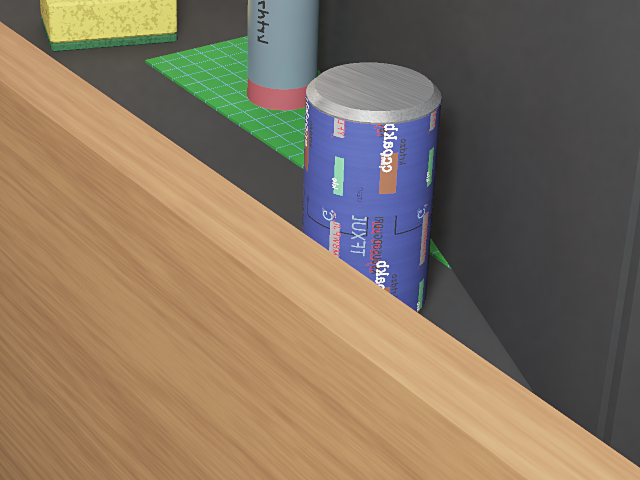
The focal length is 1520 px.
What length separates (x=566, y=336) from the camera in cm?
67.9

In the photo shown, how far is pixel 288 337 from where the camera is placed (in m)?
0.339

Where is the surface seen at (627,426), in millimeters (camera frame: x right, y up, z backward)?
(132, -80, -652)

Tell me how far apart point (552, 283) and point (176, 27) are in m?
0.482

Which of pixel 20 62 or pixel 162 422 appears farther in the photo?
pixel 20 62

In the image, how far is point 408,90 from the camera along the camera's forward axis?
2.404 feet

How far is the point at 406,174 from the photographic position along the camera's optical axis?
72.8 centimetres

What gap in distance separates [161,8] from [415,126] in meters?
0.407

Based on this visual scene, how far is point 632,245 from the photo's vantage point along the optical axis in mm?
613

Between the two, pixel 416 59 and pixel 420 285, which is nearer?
pixel 420 285

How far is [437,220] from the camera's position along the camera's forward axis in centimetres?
83.7

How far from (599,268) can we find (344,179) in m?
0.145

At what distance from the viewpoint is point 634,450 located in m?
0.660

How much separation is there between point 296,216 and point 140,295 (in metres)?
0.479

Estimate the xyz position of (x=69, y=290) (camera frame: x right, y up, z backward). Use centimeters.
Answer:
(-7.2, -1.4, -43.3)

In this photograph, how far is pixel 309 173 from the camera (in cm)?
74.5

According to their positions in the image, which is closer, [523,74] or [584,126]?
[584,126]

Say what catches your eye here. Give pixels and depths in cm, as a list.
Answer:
- can (373, 172): 72.2 cm
